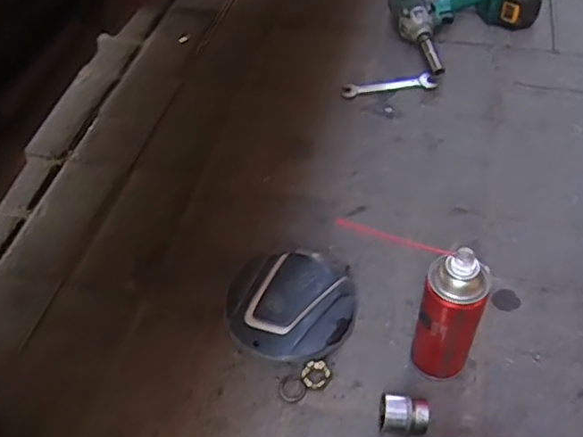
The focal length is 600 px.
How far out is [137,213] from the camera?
0.771 m

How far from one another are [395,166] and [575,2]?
22.01 inches

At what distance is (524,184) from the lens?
0.799m

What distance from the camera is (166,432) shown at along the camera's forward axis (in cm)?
60.1

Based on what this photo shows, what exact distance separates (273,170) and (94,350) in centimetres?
32.8

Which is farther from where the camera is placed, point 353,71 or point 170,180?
point 353,71

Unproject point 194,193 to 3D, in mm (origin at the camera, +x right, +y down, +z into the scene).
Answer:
(-126, -31, 786)

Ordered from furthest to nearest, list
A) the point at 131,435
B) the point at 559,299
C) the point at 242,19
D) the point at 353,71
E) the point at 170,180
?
the point at 242,19
the point at 353,71
the point at 170,180
the point at 559,299
the point at 131,435

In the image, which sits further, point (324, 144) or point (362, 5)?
point (362, 5)

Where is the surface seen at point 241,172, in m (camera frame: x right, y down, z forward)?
(-0.067, -0.062, 0.819)

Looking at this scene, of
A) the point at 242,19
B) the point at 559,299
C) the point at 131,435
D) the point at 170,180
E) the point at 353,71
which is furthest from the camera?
the point at 242,19

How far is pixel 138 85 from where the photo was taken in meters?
0.951

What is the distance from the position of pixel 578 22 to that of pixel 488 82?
0.755ft

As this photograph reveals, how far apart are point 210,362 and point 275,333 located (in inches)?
3.02

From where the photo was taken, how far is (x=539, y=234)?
2.425 feet

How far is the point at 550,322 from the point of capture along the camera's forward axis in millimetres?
661

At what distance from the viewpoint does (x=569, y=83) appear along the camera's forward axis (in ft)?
3.018

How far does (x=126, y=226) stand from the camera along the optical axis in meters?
0.763

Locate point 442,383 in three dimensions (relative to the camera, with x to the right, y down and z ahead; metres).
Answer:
(0.158, 0.172, 0.607)

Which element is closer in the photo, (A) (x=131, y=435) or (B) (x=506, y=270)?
(A) (x=131, y=435)

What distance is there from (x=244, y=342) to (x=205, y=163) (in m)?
0.279

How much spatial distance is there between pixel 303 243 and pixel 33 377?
33.5cm

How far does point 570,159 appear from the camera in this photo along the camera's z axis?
0.819m
